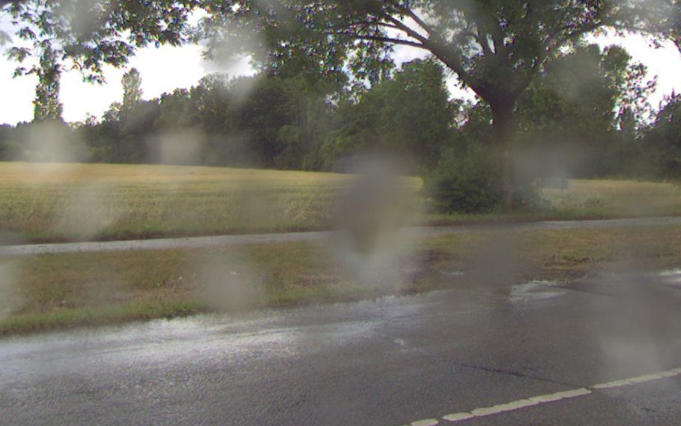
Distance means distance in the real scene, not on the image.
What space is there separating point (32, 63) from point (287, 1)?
646cm

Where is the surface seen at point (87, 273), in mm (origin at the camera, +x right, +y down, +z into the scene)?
(-3150, 726, 9886)

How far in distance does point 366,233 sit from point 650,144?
62.9 metres

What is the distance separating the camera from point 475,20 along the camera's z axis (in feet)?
64.3

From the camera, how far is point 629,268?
11.3 metres

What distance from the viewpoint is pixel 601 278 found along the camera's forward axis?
10.0 m

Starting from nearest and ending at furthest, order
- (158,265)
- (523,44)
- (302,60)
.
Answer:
(158,265) → (302,60) → (523,44)

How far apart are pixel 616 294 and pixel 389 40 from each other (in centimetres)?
1989

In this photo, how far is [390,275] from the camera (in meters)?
10.2

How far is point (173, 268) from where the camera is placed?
33.9 ft

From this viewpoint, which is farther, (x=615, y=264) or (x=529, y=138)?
(x=529, y=138)

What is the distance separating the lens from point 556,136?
7078 centimetres

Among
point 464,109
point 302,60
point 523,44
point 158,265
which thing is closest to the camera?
point 158,265

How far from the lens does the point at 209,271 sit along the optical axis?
10.4 meters

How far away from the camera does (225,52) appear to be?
21866 mm

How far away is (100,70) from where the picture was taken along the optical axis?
18.6m

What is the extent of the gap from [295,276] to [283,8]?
1037cm

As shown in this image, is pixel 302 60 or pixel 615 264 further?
pixel 302 60

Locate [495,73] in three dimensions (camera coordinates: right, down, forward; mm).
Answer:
(3973, -3476, 21170)

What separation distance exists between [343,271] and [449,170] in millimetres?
11612

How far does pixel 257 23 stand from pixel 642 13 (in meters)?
10.4

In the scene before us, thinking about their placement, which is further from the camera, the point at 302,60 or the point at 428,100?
the point at 428,100

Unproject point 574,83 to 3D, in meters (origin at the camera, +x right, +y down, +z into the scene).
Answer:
(7.99, -4.34, 28.51)
